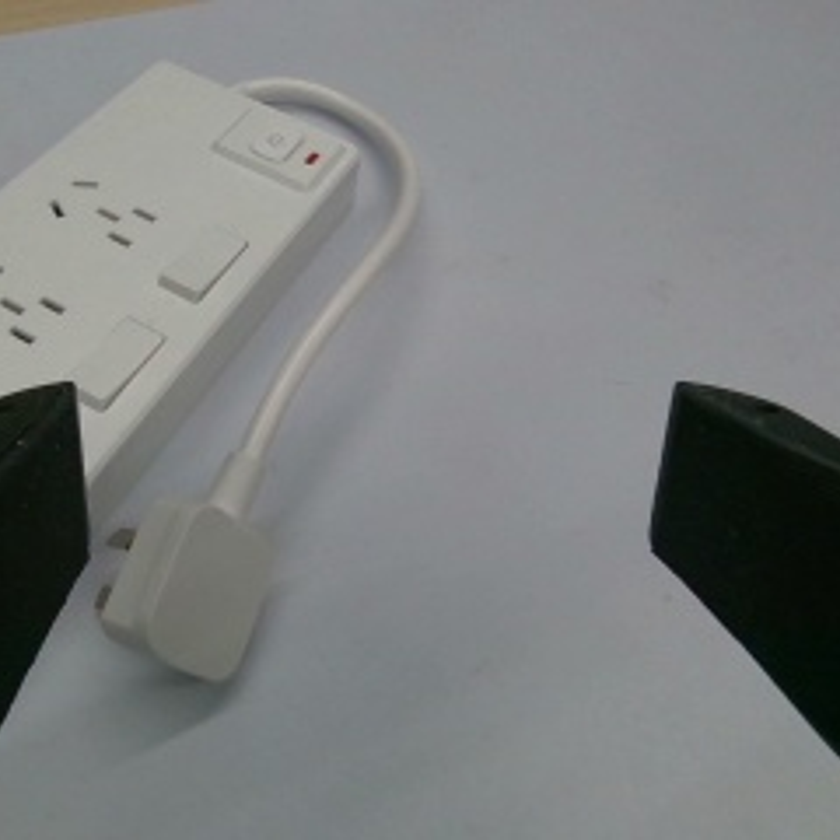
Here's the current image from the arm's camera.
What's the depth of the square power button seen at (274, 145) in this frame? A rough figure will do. 257 millimetres
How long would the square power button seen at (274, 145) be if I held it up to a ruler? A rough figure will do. 37 millimetres
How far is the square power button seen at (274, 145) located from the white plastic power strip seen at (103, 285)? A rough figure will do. 81 millimetres
